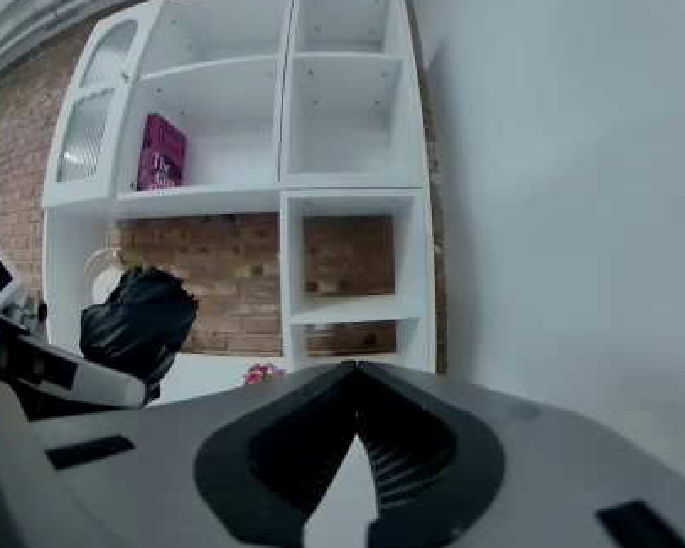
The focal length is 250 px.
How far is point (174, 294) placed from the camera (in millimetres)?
216

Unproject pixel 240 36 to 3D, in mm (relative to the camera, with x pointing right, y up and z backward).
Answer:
(-362, 785, -614)

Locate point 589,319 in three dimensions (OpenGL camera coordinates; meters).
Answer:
(0.356, -0.077, -0.276)

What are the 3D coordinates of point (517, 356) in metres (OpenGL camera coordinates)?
(0.359, -0.181, -0.455)

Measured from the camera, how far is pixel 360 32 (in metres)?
0.629

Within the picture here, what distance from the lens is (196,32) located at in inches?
22.36

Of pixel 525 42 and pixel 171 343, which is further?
pixel 525 42

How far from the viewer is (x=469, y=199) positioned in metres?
0.620

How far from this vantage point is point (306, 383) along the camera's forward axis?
94 millimetres

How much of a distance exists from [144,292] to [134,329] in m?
0.033

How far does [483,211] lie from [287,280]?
0.490 meters

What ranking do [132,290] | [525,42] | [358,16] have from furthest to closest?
[358,16] → [525,42] → [132,290]

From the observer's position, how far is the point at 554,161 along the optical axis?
317 mm

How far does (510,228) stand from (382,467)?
0.533 meters

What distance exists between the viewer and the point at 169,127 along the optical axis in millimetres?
589

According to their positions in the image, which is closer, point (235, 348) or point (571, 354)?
point (571, 354)

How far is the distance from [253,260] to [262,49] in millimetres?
728

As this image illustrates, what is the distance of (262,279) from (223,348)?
0.900 feet

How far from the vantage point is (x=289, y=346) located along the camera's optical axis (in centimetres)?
49.2

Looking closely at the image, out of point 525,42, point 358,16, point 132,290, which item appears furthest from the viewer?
point 358,16

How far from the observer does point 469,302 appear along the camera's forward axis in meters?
0.665

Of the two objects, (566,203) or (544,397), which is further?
(544,397)

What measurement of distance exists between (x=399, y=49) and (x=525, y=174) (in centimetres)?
42.8
